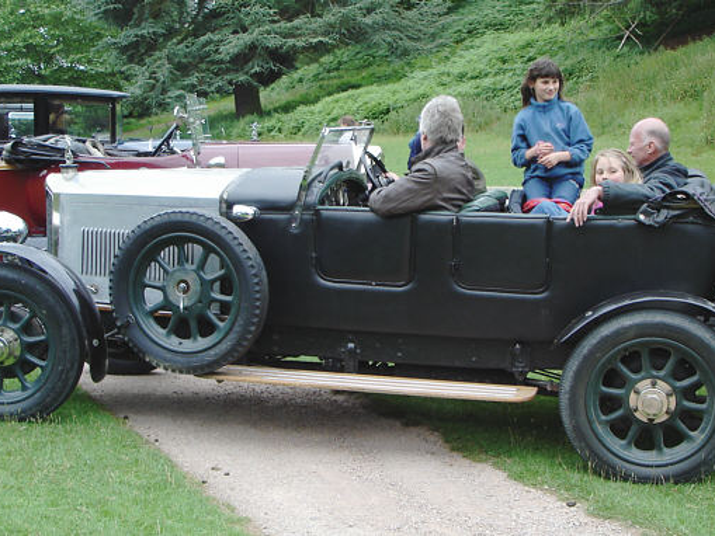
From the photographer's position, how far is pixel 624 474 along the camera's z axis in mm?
4154

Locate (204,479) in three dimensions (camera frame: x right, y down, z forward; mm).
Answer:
(-708, 979, 4274)

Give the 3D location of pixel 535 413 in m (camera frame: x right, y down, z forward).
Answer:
(1.06, 0.86, 5.40)

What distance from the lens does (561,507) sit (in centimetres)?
395

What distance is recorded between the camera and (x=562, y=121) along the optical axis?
18.7 ft

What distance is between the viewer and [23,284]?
4819mm

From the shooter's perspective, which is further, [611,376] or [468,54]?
[468,54]

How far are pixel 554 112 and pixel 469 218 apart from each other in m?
1.64

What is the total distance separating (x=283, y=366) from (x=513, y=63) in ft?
73.7

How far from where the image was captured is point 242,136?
28.3m

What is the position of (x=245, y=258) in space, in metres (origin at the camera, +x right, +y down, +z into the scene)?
(-0.54, -0.04, 4.45)

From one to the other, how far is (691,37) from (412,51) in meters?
11.4

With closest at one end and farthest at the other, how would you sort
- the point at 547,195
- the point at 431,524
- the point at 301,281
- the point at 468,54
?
the point at 431,524, the point at 301,281, the point at 547,195, the point at 468,54

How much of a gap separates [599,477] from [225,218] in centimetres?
227

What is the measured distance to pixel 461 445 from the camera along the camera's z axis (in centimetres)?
479

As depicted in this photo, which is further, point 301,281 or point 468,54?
point 468,54

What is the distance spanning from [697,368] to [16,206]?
613cm

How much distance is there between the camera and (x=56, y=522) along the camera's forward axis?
144 inches

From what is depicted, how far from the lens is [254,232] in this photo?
474 centimetres

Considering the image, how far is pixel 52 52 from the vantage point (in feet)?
106

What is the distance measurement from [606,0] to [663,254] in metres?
20.7

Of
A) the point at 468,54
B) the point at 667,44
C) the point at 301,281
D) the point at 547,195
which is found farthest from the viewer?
the point at 468,54

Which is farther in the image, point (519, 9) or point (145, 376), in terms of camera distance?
point (519, 9)
